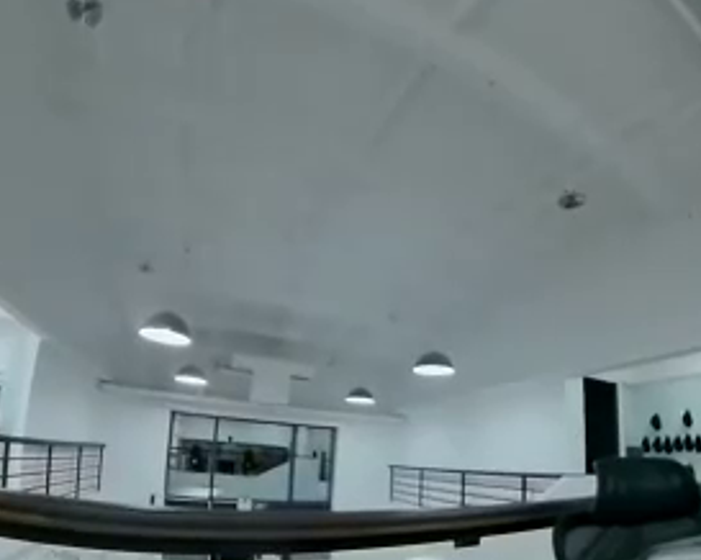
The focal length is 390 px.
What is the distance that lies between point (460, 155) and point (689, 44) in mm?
1990

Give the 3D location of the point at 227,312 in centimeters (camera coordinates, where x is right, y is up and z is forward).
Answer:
(-201.3, -47.4, 659.8)

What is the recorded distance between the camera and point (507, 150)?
3.209 m

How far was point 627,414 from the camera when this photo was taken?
4775 mm

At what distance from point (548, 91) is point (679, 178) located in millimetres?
1594

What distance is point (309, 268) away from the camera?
210.18 inches

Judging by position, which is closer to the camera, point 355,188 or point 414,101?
point 414,101

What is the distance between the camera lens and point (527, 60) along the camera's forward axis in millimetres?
2437

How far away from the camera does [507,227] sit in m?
4.072

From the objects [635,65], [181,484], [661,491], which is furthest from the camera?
[181,484]

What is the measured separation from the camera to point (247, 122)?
3.446 m

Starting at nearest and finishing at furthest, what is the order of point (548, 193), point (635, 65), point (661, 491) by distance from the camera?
1. point (661, 491)
2. point (635, 65)
3. point (548, 193)

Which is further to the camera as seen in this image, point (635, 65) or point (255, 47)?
point (255, 47)

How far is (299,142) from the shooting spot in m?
3.591

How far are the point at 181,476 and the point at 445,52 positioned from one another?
7755 mm

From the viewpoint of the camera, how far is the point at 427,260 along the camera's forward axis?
4868 mm

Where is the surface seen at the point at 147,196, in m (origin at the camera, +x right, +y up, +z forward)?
(-2.179, 0.936, 4.335)

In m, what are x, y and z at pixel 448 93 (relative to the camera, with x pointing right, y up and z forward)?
(0.655, 1.432, 2.873)

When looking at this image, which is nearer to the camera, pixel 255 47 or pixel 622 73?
pixel 622 73

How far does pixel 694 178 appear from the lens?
2.715 meters

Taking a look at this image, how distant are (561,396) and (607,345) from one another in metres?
1.453

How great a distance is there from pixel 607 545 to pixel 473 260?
14.006 ft

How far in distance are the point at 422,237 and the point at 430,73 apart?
2.034 m
